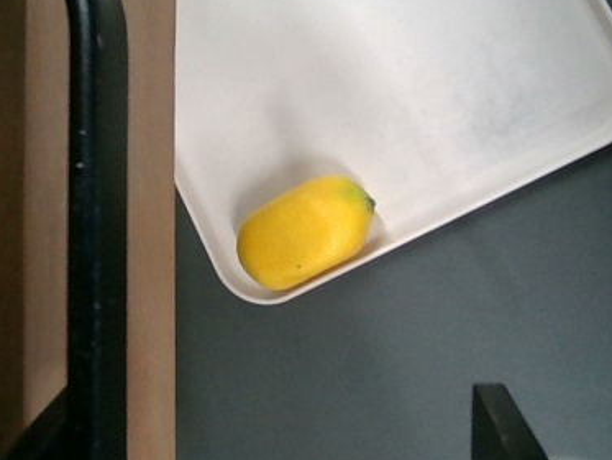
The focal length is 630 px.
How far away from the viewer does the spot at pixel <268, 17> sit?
approximately 38.1 cm

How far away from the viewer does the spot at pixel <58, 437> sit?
approximately 12.4 cm

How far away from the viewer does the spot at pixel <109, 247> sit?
approximately 12.6 cm

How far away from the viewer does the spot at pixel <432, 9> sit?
approximately 35.7 cm

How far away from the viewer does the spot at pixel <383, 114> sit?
approximately 36.9 cm

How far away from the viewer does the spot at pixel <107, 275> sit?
approximately 12.6 cm

